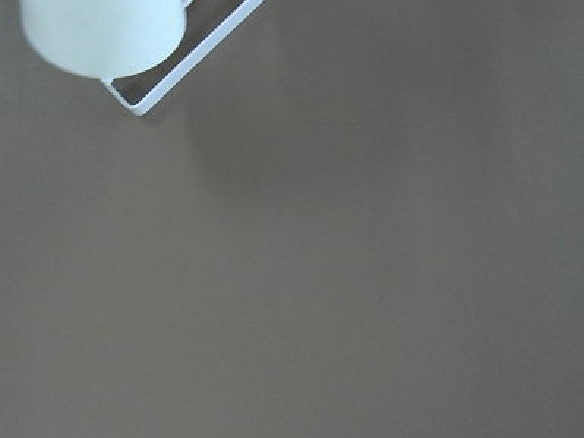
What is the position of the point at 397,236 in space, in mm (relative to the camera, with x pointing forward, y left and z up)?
(352, -54, -9)

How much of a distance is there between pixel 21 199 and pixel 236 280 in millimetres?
133

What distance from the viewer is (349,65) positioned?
367 millimetres

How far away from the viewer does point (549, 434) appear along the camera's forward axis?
1.087 feet

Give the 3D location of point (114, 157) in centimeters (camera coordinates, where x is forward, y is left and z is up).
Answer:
(37.6, 9.8, 3.4)

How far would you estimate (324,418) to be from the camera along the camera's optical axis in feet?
1.133

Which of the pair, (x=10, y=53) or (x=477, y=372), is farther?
(x=10, y=53)

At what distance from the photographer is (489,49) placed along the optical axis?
0.359 metres

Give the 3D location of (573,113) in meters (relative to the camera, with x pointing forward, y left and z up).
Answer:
(0.349, -0.140, 0.052)

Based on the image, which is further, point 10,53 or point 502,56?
point 10,53

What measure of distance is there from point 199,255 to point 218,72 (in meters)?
0.101

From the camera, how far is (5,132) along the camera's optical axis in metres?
0.383

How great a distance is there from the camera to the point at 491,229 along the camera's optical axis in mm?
347

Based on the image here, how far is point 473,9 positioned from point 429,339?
6.73 inches

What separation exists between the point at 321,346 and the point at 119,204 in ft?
0.443

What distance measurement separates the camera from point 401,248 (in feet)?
1.152

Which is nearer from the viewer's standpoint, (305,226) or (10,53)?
(305,226)

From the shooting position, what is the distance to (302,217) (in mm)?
360

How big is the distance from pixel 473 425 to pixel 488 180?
12.2 cm

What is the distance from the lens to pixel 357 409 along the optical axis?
34.4 cm

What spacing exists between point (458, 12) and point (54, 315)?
0.887 feet
